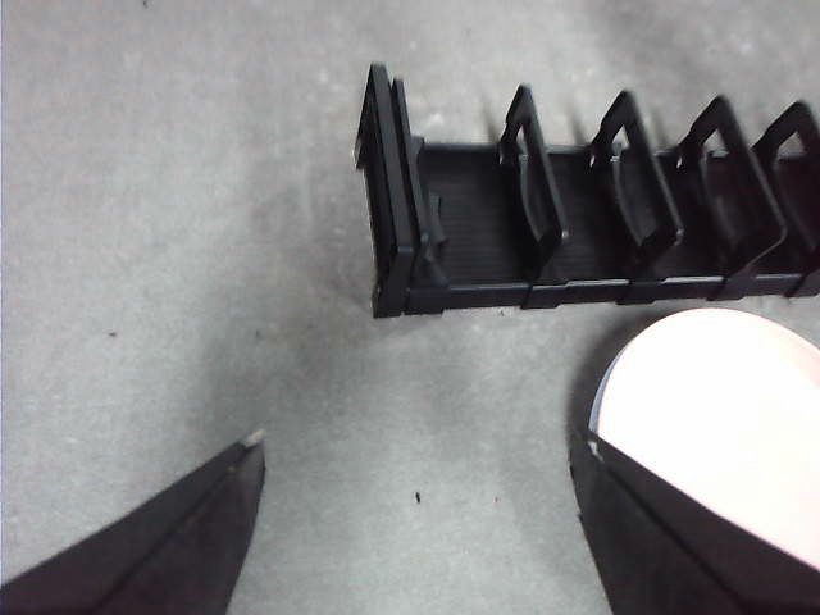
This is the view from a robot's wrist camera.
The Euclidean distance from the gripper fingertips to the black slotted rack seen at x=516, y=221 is 277 millimeters.
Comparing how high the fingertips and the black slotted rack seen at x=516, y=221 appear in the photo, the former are lower.
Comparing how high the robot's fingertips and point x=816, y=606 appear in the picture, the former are higher.
